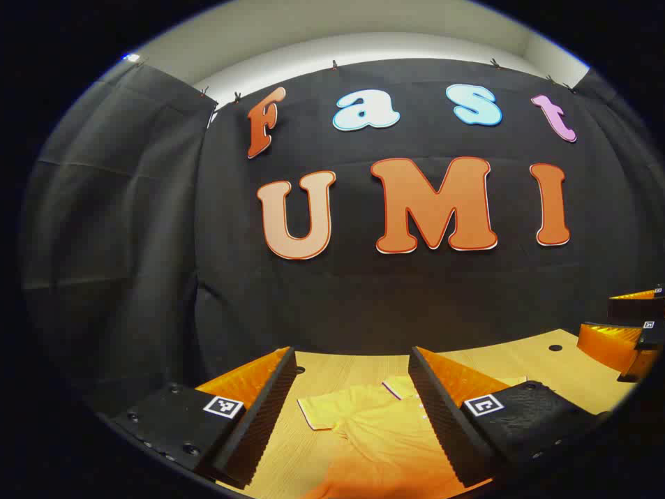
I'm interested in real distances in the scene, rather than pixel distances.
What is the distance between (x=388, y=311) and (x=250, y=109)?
112.4cm

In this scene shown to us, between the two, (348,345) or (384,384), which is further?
(348,345)

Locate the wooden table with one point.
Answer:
(532, 358)

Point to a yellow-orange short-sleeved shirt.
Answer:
[378, 432]

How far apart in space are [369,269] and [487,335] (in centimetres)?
51.0

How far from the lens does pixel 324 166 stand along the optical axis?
2.293ft

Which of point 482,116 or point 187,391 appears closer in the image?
point 187,391

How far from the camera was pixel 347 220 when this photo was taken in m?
0.690

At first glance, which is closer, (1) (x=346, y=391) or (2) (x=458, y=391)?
(2) (x=458, y=391)

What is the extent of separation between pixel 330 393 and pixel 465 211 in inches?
27.62

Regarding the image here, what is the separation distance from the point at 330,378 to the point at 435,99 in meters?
1.107

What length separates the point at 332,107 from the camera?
68.3 cm

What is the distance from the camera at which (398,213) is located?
25.40 inches

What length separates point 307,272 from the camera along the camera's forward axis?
740mm

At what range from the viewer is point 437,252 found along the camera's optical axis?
24.61 inches

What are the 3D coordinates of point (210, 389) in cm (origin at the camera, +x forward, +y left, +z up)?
(8.0, 6.5, -8.1)

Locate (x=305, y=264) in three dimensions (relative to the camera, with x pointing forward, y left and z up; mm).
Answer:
(739, 91, -55)

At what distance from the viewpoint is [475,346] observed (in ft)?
1.968

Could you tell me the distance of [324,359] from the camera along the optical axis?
67.4 cm
